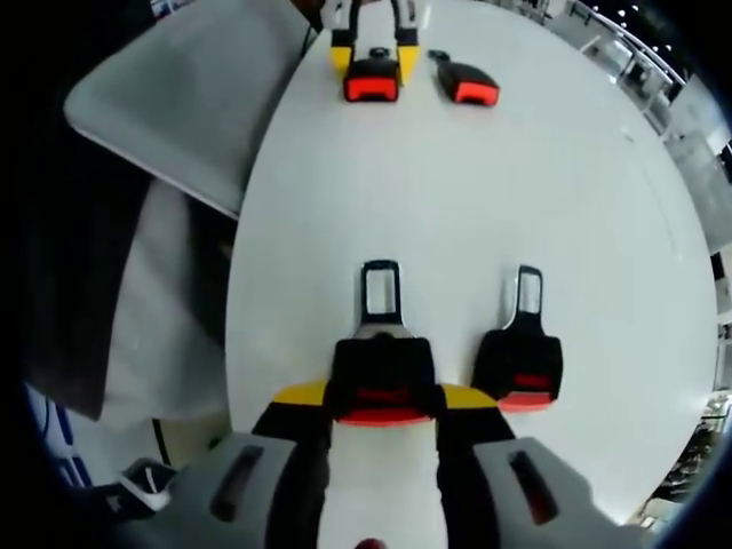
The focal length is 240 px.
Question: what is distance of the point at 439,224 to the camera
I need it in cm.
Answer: 15.0 centimetres

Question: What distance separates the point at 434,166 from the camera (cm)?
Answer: 16.3 centimetres

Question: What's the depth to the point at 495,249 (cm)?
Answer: 14.5 centimetres

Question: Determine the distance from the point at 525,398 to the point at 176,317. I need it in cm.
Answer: 26.4 centimetres

